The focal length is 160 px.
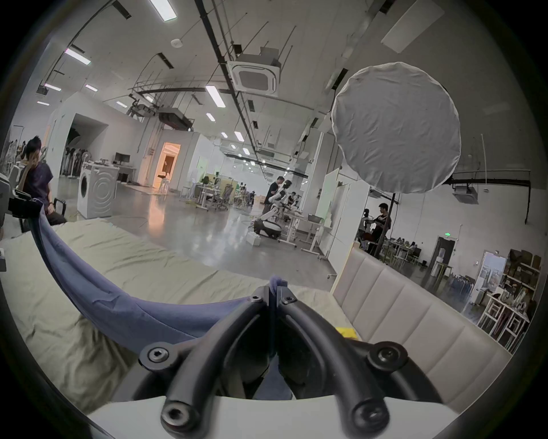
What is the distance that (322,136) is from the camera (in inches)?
220.41

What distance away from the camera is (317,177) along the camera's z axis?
569.9 centimetres

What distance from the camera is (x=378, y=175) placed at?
0.895 meters

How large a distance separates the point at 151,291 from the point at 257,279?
608 mm

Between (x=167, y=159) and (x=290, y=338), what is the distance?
8468 millimetres

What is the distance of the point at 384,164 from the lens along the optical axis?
824mm

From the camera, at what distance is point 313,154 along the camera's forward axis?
674.8 cm

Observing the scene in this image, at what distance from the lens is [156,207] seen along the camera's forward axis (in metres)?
3.647

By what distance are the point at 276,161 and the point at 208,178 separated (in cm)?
328.9

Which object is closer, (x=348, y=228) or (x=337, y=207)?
(x=348, y=228)

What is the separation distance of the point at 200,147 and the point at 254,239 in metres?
5.781

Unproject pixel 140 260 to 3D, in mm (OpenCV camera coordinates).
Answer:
(-730, 222, 667)

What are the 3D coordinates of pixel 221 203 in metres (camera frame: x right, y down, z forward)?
(-2.068, -0.626, 6.094)

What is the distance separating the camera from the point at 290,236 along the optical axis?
165.90 inches

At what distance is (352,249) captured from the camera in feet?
3.054

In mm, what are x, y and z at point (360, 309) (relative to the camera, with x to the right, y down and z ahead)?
(425, 441, 644)

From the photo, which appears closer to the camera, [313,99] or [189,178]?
[313,99]

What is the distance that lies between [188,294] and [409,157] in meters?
1.356

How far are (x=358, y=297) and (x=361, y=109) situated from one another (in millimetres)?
1052

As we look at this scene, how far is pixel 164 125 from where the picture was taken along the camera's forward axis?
5.718 meters

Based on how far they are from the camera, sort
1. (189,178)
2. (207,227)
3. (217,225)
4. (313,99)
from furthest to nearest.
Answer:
(189,178), (313,99), (217,225), (207,227)

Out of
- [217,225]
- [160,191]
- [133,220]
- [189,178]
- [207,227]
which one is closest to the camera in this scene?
[133,220]
